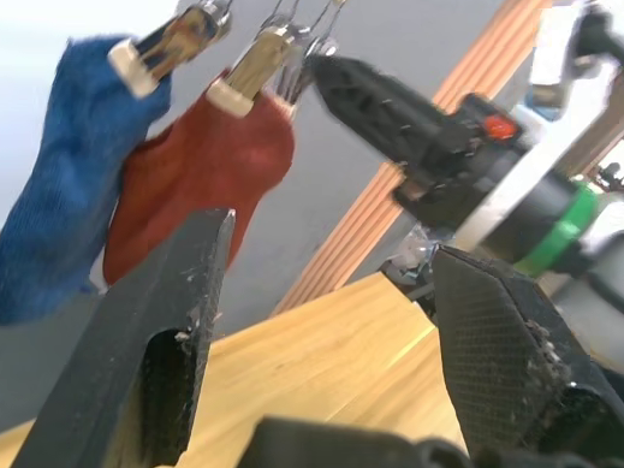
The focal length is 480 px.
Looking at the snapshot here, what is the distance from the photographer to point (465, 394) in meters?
0.083

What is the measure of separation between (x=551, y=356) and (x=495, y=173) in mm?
135

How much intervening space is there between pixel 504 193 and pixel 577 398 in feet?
0.450

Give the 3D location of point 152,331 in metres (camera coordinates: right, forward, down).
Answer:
(-0.021, 0.061, 0.012)

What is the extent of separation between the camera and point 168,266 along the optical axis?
72mm

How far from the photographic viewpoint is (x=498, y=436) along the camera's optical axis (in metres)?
0.072

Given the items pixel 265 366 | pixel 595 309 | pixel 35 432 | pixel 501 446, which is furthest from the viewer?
pixel 265 366

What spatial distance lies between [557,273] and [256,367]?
0.287 metres

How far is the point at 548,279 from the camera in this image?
19.9cm

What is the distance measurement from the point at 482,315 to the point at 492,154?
0.406 ft

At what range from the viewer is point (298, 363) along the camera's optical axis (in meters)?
0.439

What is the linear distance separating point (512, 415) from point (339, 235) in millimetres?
490

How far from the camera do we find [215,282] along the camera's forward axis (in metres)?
0.076

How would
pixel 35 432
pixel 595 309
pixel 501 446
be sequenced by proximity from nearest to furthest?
pixel 35 432
pixel 501 446
pixel 595 309

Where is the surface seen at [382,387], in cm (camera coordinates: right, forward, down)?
(6.6, 44.9, 14.4)

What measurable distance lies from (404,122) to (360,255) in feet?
1.252

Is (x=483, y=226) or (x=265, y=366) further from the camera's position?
(x=265, y=366)

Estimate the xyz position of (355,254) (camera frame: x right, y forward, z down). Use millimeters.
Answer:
(51, 565, 24)

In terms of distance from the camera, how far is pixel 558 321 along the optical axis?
72 mm

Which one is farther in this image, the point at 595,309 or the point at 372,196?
the point at 372,196

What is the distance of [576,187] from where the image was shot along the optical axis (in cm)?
19.3

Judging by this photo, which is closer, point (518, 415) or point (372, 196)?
point (518, 415)

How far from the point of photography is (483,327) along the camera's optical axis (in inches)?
3.13
